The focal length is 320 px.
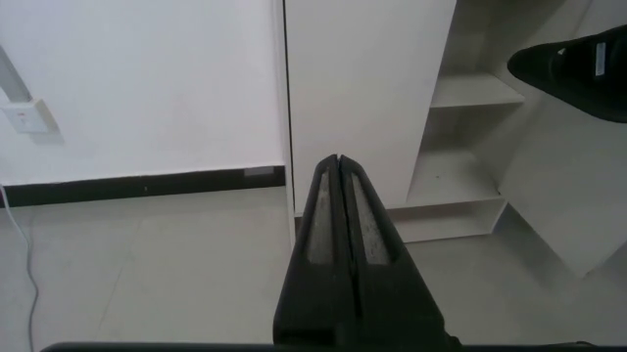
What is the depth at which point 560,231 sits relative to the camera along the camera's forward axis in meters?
0.59

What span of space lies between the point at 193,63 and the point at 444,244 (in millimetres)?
704

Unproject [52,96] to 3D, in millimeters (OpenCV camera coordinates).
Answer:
(-557, -178, 672)

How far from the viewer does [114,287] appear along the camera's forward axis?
2.174 feet

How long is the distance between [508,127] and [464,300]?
0.37m

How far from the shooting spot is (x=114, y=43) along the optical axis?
24.86 inches

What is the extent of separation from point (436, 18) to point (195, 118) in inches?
21.59

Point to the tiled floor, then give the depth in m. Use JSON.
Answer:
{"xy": [147, 264], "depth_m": 0.703}

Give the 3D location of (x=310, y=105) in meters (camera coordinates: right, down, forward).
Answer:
(-0.004, -0.114, 0.488)

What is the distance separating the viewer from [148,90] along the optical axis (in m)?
0.69

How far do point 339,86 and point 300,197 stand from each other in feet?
0.72

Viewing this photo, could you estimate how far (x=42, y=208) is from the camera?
80.5 cm

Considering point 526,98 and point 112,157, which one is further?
point 112,157

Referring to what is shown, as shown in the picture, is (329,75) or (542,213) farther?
(542,213)

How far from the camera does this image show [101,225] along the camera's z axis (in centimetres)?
77.4

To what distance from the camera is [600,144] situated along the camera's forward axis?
49.6 cm

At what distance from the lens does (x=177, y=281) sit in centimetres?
67.5

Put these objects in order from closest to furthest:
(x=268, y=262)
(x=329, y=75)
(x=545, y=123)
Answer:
(x=329, y=75) → (x=545, y=123) → (x=268, y=262)
